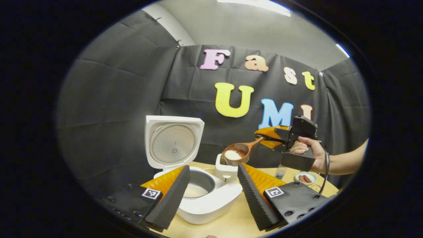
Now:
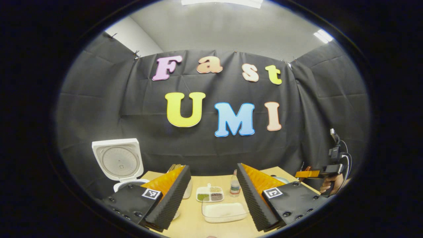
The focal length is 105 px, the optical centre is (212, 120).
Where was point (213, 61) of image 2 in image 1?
[259, 60]
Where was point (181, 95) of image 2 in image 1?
[232, 86]
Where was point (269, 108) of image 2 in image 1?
[304, 110]
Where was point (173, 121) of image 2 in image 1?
[221, 109]
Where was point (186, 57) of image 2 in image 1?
[234, 52]
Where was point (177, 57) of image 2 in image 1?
[225, 51]
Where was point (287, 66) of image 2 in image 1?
[319, 75]
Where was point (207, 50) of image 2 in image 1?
[252, 49]
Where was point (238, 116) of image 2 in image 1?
[280, 113]
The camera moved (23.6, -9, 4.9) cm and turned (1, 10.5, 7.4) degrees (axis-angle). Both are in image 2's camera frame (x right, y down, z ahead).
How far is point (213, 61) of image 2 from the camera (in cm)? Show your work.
Match in image 1: (259, 60)
Lens distortion: too large to triangulate
Depth ≈ 93.3 cm
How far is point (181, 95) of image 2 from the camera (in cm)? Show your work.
Match in image 1: (232, 86)
Lens distortion: too large to triangulate
Depth ≈ 89.3 cm
